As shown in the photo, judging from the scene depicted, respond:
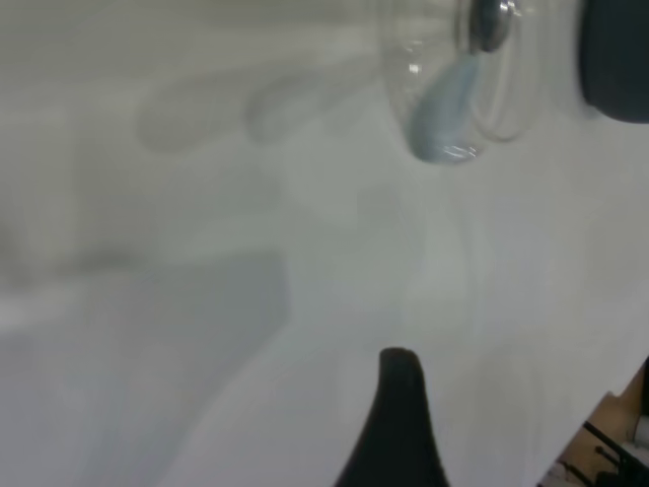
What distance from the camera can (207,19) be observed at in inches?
6.04

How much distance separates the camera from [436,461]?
88 mm

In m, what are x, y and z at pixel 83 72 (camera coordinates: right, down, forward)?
(-0.052, -0.037, 0.131)

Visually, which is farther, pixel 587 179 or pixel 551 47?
pixel 587 179

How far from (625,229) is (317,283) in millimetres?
370

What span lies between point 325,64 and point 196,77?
0.162ft

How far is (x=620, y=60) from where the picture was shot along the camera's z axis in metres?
0.326

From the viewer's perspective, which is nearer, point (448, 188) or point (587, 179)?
point (448, 188)

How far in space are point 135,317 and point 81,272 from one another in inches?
0.71

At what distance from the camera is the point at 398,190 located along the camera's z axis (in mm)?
230

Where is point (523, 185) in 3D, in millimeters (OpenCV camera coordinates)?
(98, -34, 319)

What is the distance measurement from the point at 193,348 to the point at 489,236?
0.177 meters

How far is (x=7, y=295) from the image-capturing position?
0.124 m

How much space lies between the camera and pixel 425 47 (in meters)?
0.229

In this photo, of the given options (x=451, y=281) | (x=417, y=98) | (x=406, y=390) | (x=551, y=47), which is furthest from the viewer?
(x=551, y=47)

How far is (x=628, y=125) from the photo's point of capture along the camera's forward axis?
1.476ft

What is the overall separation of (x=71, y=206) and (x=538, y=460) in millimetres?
362

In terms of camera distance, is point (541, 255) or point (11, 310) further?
point (541, 255)

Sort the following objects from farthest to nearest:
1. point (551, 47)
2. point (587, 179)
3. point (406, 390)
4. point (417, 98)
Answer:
point (587, 179) → point (551, 47) → point (417, 98) → point (406, 390)

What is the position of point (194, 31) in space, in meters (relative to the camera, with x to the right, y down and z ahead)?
(-0.033, -0.053, 0.151)

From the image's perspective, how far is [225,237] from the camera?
167 mm

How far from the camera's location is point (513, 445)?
363 millimetres

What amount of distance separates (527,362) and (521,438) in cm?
4.9
